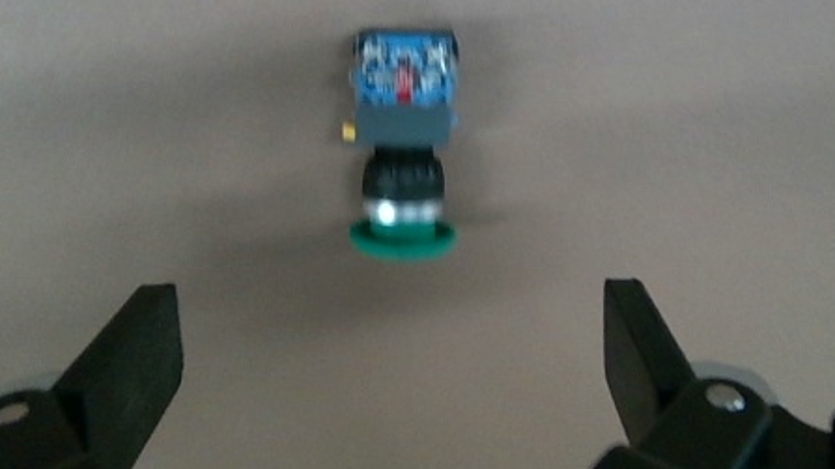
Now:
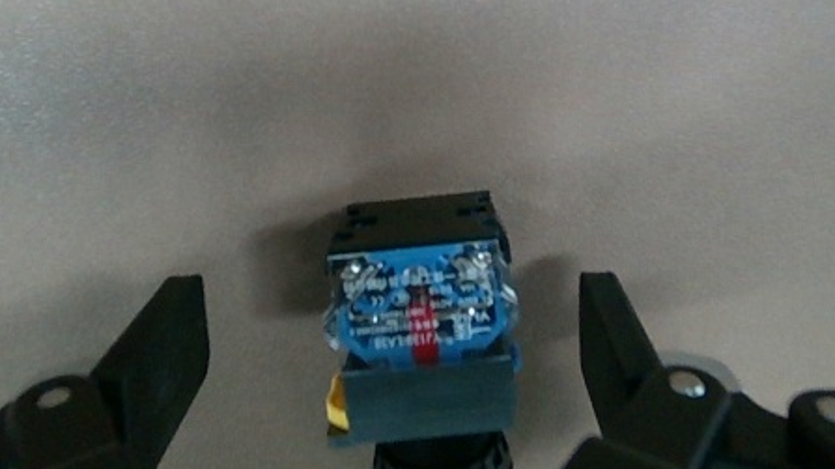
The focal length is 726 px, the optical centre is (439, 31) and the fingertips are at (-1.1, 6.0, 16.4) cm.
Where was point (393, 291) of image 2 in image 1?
[390, 60]
